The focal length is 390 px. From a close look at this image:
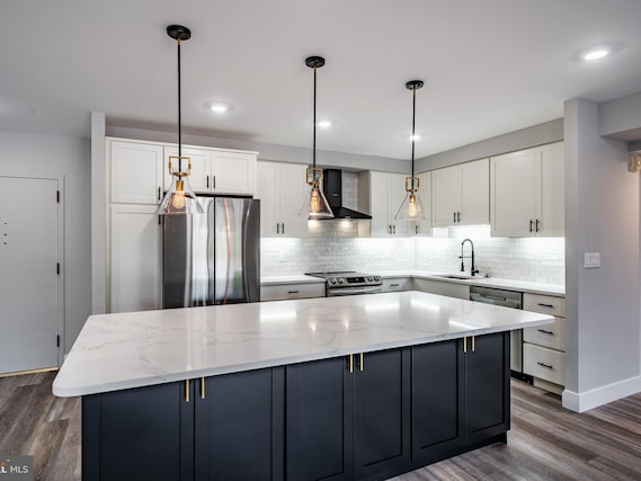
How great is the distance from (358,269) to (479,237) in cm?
160

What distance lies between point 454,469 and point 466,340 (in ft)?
2.50

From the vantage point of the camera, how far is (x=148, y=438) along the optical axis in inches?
61.9

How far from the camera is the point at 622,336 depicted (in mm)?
3375

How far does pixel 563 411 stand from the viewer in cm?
313

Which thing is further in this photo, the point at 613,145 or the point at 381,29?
the point at 613,145

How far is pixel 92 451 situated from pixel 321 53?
2280mm

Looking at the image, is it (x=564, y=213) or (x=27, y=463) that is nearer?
(x=27, y=463)

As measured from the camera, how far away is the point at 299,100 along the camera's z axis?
3106mm

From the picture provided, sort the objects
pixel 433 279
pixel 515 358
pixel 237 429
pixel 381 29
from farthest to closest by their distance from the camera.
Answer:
pixel 433 279
pixel 515 358
pixel 381 29
pixel 237 429

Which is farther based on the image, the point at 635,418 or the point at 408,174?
the point at 408,174

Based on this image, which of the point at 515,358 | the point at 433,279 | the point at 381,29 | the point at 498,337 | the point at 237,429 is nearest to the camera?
the point at 237,429

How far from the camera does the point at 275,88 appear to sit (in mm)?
2851

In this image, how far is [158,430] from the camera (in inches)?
62.4

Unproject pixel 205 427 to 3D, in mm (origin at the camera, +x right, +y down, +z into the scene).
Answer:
(-497, 807, 1670)

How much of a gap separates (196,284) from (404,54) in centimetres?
252

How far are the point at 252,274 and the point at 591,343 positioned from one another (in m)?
2.96

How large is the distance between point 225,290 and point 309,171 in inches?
65.7

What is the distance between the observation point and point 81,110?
3.27 meters

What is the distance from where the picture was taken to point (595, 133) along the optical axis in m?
3.20

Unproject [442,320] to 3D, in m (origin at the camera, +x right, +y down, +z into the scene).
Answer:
(0.73, 0.48, 2.35)

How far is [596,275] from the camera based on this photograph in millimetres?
3200

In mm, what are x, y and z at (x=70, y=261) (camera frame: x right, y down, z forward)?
(-2690, 231, 4140)
